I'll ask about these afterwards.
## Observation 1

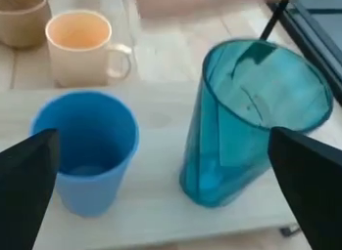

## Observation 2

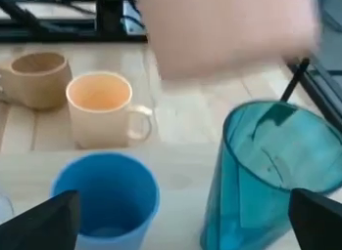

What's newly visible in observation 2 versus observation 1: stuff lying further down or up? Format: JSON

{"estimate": "up"}

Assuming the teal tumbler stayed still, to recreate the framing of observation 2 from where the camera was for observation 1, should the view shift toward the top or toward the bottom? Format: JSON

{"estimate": "toward the top"}

